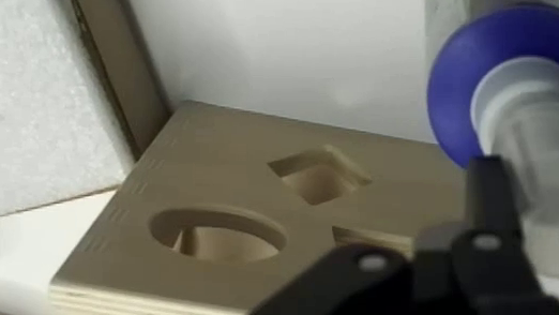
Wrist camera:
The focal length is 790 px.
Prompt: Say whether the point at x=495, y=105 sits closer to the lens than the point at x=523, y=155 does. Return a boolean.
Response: False

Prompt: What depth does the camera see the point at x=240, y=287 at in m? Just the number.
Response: 0.250

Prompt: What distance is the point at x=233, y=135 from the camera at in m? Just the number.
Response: 0.344

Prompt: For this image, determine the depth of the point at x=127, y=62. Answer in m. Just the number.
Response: 0.346

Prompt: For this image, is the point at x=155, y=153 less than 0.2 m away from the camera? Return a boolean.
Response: False

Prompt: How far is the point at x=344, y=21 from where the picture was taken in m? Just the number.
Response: 0.340

